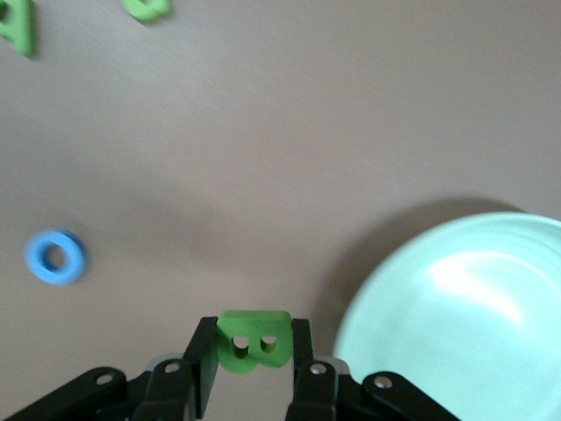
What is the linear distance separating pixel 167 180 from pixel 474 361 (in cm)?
23.4

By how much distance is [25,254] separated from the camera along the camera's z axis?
0.231 meters

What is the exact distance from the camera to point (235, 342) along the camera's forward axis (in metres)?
0.193

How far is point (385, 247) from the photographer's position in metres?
0.241

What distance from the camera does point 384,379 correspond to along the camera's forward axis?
0.110 meters

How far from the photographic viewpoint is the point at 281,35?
22.0 cm

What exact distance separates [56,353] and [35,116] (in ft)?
0.499

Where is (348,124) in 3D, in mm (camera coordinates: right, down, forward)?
(42, -53, 229)

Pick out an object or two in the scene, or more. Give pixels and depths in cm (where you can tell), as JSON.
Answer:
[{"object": "blue ring", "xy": [56, 256]}, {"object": "green letter", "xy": [253, 339], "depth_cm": 15.2}]

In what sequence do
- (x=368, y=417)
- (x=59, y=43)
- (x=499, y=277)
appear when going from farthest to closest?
(x=499, y=277)
(x=59, y=43)
(x=368, y=417)

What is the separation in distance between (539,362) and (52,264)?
12.86 inches

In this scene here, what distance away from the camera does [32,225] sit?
228mm

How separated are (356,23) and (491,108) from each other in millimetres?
100

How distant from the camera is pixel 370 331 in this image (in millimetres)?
235

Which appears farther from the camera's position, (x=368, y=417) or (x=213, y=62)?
(x=213, y=62)

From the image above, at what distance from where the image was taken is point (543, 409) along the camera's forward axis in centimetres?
25.4

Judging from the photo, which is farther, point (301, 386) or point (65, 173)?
point (65, 173)

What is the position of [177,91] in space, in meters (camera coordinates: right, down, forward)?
(-0.062, -0.072, 0.222)
